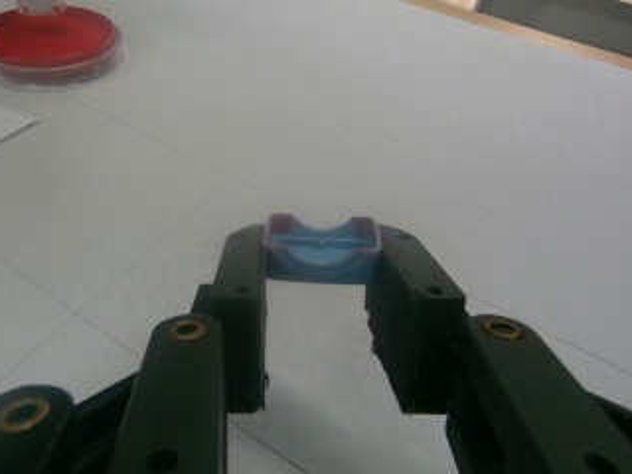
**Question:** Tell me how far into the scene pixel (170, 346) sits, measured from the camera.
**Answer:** 6.0 cm

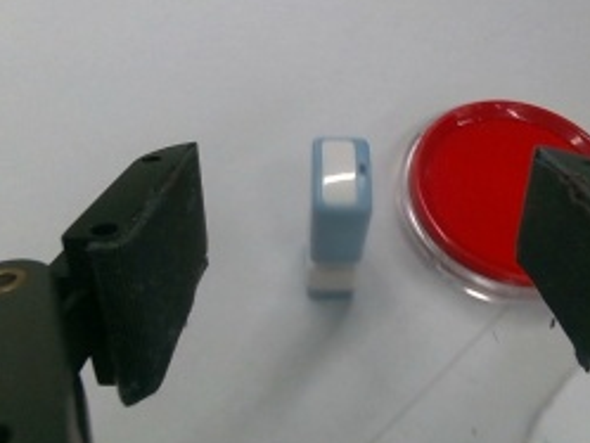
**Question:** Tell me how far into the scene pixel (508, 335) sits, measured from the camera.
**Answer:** 16.0 cm

